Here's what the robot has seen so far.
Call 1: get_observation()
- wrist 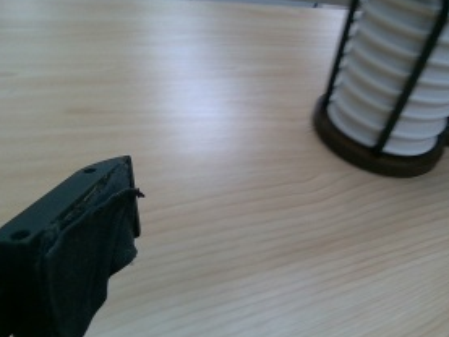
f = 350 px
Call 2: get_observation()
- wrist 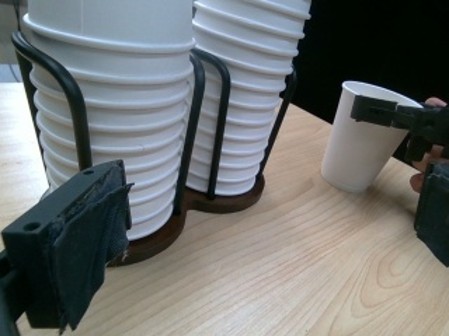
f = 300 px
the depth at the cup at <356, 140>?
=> 30.9 cm
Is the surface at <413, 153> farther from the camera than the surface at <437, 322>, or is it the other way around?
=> The surface at <413, 153>
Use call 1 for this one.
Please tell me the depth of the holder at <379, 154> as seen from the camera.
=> 23.4 cm
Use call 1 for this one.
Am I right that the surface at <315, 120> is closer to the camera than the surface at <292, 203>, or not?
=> No
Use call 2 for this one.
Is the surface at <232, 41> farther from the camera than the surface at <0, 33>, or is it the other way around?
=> The surface at <0, 33>
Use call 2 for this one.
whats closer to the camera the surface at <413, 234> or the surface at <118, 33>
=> The surface at <118, 33>
